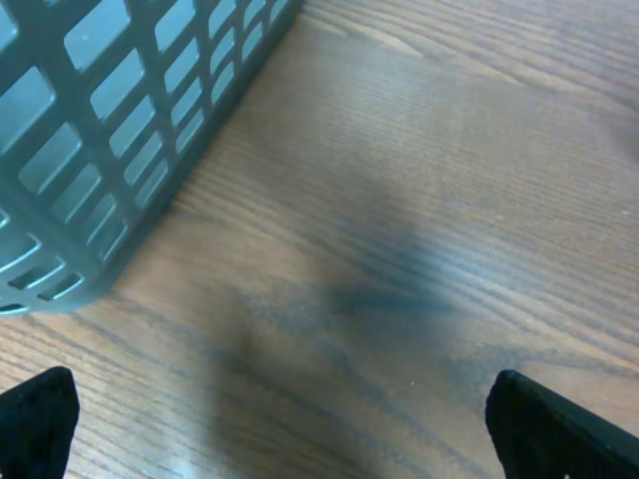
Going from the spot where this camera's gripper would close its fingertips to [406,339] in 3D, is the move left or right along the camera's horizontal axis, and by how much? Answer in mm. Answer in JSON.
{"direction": "right", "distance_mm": 55}

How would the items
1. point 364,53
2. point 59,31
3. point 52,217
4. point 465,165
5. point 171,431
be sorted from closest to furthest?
1. point 59,31
2. point 52,217
3. point 171,431
4. point 465,165
5. point 364,53

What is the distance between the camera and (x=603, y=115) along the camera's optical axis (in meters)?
0.312

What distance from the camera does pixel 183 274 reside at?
0.231m

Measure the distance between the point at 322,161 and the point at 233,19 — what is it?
9.9 cm

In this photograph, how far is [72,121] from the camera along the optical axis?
0.124 meters

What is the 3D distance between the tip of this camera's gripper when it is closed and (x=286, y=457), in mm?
128

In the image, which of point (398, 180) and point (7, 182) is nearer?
point (7, 182)

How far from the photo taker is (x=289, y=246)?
24.6 centimetres

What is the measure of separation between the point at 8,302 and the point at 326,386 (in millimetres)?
148

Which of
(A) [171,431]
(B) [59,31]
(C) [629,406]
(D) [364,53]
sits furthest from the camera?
(D) [364,53]

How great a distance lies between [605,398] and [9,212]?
276mm

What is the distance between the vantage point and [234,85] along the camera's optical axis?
251 mm

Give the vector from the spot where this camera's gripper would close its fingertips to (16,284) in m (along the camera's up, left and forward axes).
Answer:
(0.017, 0.107, 0.061)

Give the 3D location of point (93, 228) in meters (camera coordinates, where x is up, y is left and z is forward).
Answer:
(0.005, 0.092, 0.169)

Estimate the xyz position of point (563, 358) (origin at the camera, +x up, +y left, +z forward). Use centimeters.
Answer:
(-6.3, -12.7, 23.8)

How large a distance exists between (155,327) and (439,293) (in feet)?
0.507

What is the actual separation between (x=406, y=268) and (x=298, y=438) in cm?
10.7

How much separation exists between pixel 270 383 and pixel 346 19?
26.7cm

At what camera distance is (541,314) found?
24.6 centimetres

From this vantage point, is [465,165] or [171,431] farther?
[465,165]

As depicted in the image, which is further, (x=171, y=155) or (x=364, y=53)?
(x=364, y=53)

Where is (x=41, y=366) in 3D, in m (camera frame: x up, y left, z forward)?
(-0.064, 0.139, 0.203)

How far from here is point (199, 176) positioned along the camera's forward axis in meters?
0.257

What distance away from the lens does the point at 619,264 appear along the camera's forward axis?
265 millimetres

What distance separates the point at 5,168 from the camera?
108mm

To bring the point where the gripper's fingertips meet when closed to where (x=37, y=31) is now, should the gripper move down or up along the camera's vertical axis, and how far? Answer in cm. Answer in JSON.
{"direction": "up", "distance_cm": 8.5}
